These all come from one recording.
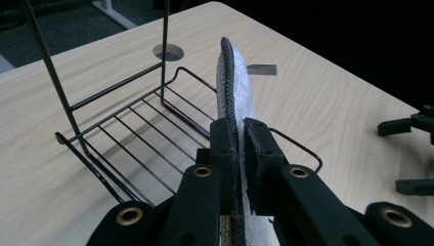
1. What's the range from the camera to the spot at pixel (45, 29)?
Somewhere near 51.9 inches.
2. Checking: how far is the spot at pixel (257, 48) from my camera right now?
It's roughly 17.0 inches from the lens.
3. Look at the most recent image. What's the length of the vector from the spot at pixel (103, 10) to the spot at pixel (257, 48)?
I'd say 62.5 inches.
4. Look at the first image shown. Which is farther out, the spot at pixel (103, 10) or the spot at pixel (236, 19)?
The spot at pixel (103, 10).
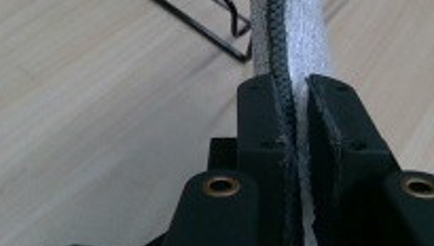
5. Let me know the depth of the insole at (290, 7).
The camera is 5.2 inches from the insole at (290, 7).
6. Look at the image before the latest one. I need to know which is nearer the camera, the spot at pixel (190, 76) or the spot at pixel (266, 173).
It looks like the spot at pixel (266, 173) is nearer.
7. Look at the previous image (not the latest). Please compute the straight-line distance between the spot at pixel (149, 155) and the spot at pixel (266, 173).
Somewhere around 7.2 inches.
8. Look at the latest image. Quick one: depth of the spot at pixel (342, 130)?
It's about 3.2 inches away.
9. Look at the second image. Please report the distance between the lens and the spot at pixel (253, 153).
3.1 inches.
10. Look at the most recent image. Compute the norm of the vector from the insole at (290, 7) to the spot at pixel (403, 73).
Somewhere around 7.1 inches.
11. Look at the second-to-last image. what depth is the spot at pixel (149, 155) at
It's about 9.3 inches away.
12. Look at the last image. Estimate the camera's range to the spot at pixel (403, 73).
I'd estimate 11.2 inches.
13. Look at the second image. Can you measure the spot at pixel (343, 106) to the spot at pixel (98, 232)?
Close to 5.9 inches.
